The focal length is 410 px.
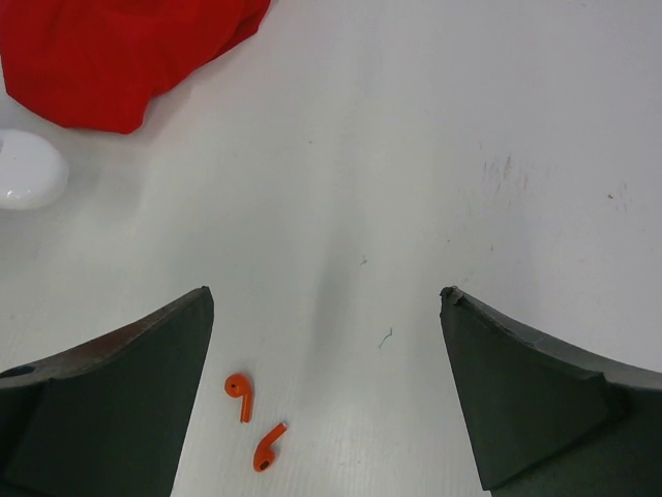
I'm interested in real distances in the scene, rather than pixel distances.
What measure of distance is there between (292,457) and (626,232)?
32.4 centimetres

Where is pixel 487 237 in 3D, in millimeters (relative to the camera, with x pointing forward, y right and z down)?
(325, 126, -10)

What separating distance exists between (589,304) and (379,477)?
8.28 inches

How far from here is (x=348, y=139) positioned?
1.100 feet

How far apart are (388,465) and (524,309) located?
0.509 ft

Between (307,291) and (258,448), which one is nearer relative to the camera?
(258,448)

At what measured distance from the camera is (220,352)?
0.280 m

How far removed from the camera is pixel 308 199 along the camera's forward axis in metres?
0.317

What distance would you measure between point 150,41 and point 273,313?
211 millimetres

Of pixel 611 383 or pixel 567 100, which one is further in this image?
pixel 567 100

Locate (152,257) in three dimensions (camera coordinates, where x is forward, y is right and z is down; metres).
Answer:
(0.292, -0.129, 0.005)

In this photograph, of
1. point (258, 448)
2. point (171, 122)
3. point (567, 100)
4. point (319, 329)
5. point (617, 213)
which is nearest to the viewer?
point (258, 448)

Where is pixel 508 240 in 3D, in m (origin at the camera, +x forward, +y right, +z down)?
(0.326, 0.144, -0.007)

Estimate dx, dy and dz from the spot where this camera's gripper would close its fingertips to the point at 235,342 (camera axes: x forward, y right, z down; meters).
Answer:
(0.133, -0.065, 0.048)

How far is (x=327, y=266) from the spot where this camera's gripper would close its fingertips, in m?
0.155

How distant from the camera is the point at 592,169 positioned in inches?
13.92

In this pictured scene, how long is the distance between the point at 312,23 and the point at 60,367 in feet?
1.207

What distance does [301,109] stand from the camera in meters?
0.338

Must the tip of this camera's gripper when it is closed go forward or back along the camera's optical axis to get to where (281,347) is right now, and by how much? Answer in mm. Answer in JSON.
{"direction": "forward", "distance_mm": 135}

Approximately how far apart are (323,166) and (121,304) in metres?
0.182

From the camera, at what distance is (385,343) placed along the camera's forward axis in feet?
0.962

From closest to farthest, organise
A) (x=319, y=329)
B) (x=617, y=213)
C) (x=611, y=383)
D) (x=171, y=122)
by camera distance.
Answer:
(x=611, y=383), (x=319, y=329), (x=171, y=122), (x=617, y=213)

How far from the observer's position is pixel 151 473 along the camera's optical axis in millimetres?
98

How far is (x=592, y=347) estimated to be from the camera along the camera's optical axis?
12.16 inches

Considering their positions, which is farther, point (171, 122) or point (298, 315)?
point (171, 122)

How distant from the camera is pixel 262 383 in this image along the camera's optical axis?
0.277m

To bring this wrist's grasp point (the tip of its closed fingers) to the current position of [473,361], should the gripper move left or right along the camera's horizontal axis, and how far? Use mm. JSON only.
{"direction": "right", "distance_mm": 43}
